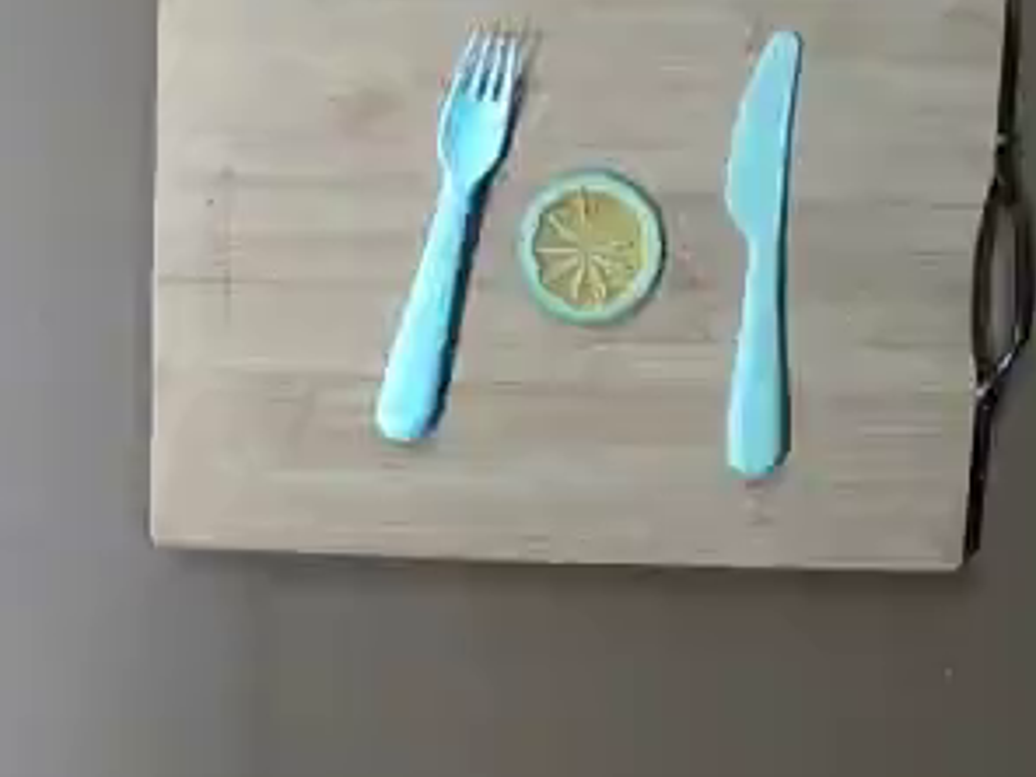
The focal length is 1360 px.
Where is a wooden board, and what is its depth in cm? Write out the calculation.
Position in the image: (274, 418)
Edges: (157, 245), (1035, 273)
Apparent size = sqrt((1035 - 157)**2 + (273 - 245)**2) = 878 px
Real size ~ 35.7 cm
Depth = focal length * real size / apparent size = 1360 * 35.7 / 878 = 55.3 cm
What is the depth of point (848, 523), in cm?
55.5
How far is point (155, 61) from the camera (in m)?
0.55
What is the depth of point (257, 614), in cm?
57.1
